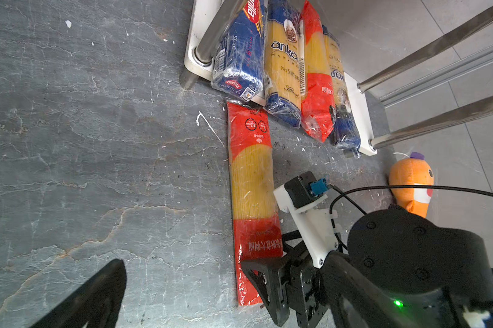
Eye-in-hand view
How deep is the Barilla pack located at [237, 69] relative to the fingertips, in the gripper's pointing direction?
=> Something like 21.7 cm.
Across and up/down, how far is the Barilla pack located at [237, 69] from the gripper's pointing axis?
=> It's 1.8 cm to the right and 6.2 cm up.
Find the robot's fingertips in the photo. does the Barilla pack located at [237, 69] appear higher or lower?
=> In the photo, the Barilla pack located at [237, 69] appears higher than the robot's fingertips.
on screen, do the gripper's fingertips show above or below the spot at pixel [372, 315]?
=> In the camera image, the gripper's fingertips are above the spot at pixel [372, 315].
